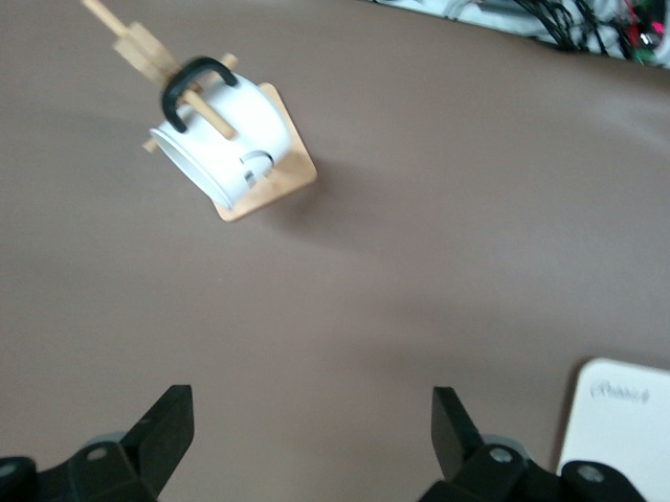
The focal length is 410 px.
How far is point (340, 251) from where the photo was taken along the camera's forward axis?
620mm

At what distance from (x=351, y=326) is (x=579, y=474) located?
533mm

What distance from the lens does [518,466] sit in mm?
99

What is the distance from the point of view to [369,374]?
0.624 metres

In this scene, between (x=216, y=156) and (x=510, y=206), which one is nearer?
(x=216, y=156)

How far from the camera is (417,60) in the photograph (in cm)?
61.3

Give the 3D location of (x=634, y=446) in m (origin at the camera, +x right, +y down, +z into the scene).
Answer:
(0.456, 0.293, 0.619)

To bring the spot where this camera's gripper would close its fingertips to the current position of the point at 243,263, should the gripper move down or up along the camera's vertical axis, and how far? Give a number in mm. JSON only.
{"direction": "up", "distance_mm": 51}

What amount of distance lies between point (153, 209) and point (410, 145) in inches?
16.03

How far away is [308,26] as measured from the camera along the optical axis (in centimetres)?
61.3

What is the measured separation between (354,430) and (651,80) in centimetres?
69.9

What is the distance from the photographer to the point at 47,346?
2.063 ft

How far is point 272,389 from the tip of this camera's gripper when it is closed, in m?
0.493

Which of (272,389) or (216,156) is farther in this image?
(272,389)

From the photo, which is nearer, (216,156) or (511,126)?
(216,156)

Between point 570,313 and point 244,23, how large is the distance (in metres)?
0.667

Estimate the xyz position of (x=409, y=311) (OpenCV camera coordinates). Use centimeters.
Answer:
(10.9, 8.5, 62.1)

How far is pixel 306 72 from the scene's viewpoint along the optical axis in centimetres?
61.5

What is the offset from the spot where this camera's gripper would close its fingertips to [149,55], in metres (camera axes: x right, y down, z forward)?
(-0.121, -0.201, 0.116)

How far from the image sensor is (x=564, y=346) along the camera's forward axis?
24.39 inches

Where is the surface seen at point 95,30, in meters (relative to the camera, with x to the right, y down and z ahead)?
(-0.373, -0.346, 0.618)

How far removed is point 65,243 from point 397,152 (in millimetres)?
532

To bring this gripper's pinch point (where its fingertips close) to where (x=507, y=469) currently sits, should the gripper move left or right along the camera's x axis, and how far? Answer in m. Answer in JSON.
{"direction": "right", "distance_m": 0.051}

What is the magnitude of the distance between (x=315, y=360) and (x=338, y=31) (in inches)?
19.80

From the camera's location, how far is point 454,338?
0.621 m
